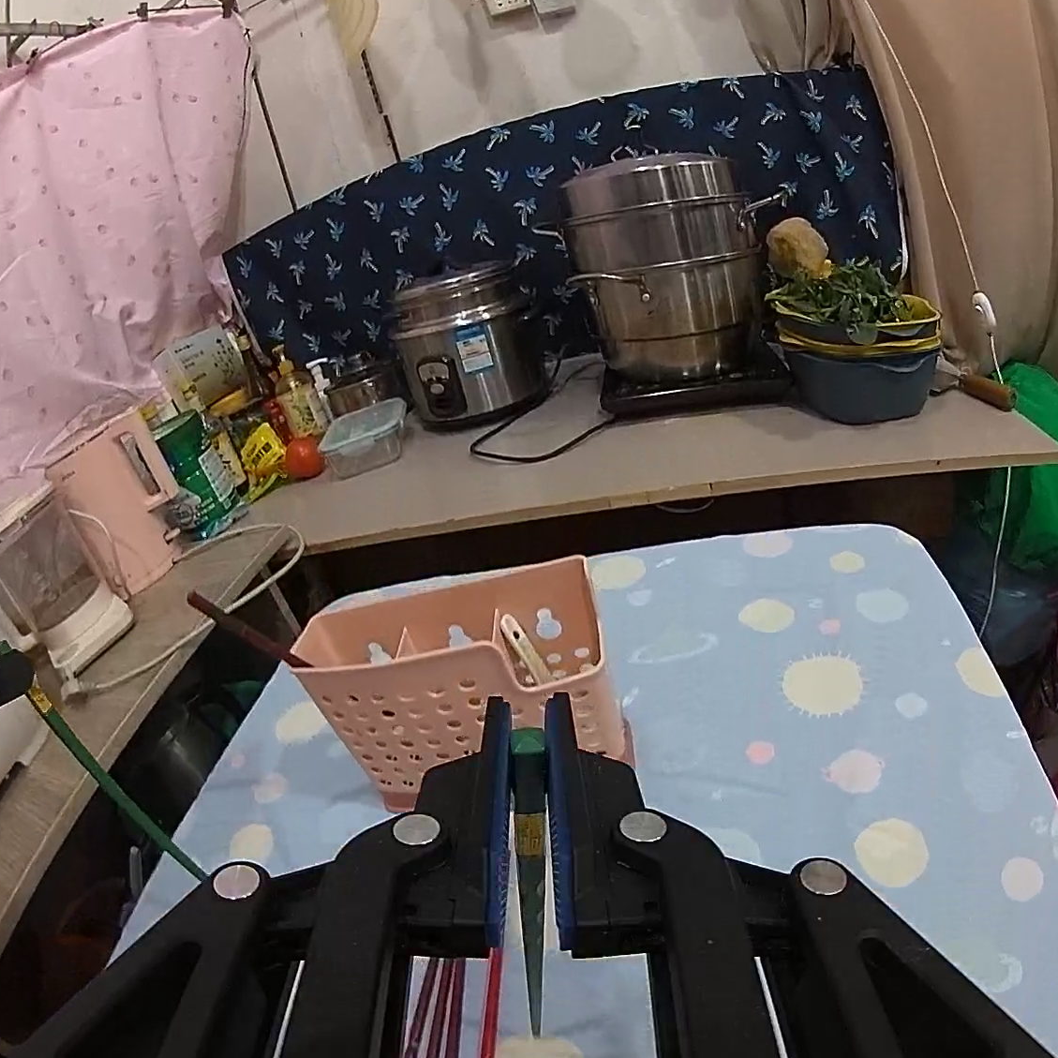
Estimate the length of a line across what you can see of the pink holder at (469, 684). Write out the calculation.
Physical span ≈ 18.1 cm
Edges: (326, 718), (605, 657)
Span in the image = √((605 − 326)² + (718 − 657)²) = 286 px
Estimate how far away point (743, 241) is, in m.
0.67
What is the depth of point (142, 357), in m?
0.96
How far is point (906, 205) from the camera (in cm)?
72.0
